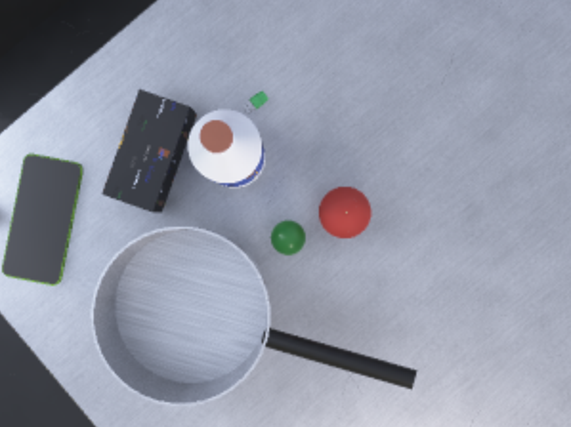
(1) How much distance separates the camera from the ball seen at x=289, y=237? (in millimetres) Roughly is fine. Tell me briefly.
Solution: Approximately 1102 millimetres.
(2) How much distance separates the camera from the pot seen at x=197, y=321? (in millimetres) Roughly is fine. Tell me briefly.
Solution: Approximately 1141 millimetres.
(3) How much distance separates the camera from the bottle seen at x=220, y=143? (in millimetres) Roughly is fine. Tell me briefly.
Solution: Approximately 844 millimetres.
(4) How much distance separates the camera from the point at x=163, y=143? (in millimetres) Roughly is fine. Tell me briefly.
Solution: Approximately 1068 millimetres.
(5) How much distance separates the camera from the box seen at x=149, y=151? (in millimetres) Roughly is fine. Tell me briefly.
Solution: Approximately 1068 millimetres.
